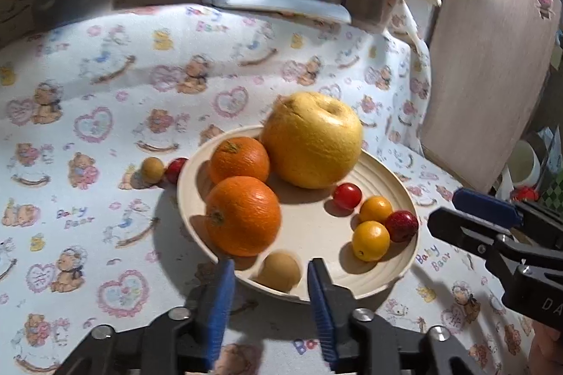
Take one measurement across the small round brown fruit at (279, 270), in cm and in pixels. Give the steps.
Physical size ≈ 2.3 cm
Opposite edges: (262, 263), (300, 279)
Apparent size = √((300 - 262)² + (279 - 263)²) = 41 px
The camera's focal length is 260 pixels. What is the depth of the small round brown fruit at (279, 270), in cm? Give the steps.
Depth = focal length · physical size / apparent size = 260 · 2.3 / 41 = 14.6 cm
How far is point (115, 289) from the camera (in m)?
0.141
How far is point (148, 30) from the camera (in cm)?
15.7
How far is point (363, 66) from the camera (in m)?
0.301
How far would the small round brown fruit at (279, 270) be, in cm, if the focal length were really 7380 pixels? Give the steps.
Depth = focal length · physical size / apparent size = 7380 · 2.3 / 41 = 414.0 cm
